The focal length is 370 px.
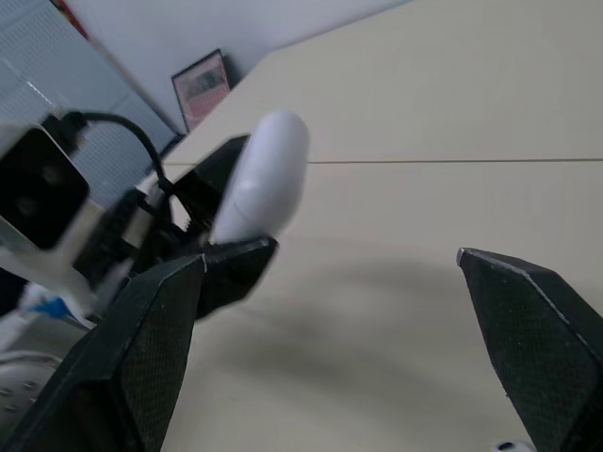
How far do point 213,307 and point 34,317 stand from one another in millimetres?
166

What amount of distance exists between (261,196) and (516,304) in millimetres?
74

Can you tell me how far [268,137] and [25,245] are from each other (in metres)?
0.115

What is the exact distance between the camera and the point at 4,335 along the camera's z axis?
0.710ft

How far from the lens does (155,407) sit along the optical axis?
0.227ft

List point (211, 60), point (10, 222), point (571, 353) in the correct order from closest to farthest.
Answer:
point (571, 353)
point (10, 222)
point (211, 60)

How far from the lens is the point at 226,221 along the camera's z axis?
0.122m

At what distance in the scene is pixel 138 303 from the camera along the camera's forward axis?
6.8 centimetres

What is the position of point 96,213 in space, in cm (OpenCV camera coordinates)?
(-10.4, -0.8, 18.3)

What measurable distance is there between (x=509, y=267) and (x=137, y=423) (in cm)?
8.0

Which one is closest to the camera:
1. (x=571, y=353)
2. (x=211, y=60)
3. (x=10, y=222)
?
(x=571, y=353)

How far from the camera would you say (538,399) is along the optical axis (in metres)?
0.070

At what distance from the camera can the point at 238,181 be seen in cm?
12.0

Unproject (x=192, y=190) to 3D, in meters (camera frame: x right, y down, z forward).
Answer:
(-0.055, -0.019, 0.183)

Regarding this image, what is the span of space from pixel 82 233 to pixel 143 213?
0.030 m

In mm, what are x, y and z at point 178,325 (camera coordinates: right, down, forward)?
(-27, 21, 80)

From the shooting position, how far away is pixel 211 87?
1050mm

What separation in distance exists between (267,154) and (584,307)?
0.090m

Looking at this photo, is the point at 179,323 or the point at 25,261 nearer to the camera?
the point at 179,323

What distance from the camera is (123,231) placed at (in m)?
0.168

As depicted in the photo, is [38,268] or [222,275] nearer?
[222,275]

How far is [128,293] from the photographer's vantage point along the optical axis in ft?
0.236
